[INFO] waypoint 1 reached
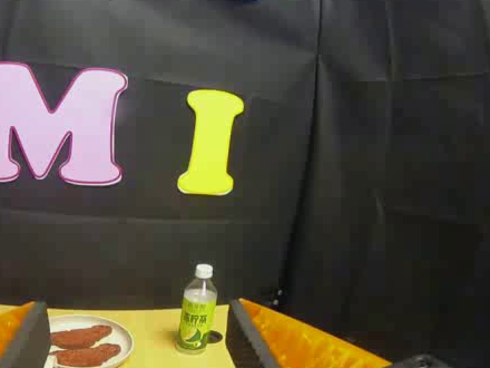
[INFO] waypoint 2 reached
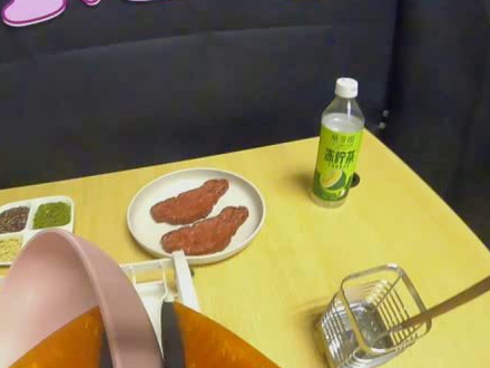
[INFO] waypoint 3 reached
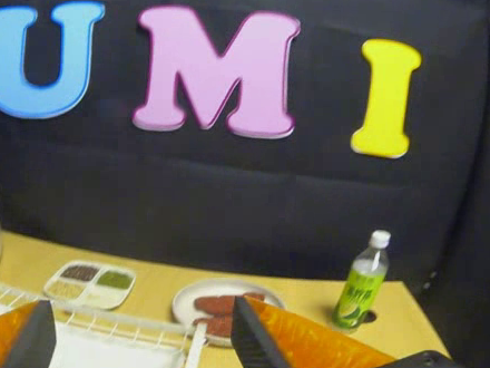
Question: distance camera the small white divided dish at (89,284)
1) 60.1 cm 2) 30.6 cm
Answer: 1

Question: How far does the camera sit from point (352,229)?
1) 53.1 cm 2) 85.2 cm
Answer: 2

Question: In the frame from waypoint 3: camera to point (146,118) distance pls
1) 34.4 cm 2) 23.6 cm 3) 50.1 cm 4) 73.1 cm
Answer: 4

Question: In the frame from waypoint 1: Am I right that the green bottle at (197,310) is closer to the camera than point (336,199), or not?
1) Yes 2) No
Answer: 1

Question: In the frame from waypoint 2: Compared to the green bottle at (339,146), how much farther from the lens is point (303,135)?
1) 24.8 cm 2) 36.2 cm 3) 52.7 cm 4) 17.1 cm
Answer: 2

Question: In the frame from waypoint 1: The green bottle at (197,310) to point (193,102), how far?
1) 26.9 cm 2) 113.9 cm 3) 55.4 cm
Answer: 3

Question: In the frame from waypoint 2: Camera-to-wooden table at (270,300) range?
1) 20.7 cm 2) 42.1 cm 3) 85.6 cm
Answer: 2

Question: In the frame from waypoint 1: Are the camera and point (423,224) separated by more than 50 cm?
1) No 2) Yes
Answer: 2

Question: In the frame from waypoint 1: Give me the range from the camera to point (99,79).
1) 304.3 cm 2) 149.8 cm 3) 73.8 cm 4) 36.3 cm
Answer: 3

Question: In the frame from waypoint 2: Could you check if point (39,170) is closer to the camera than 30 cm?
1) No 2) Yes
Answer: 1

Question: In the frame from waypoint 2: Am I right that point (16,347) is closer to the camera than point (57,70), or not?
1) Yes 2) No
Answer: 1

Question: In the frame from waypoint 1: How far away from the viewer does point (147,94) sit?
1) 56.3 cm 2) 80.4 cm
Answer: 2

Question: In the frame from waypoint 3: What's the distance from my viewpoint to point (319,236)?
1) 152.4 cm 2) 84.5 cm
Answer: 2

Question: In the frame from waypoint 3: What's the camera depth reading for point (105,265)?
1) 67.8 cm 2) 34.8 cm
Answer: 1

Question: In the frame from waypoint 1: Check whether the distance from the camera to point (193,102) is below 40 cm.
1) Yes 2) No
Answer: 2

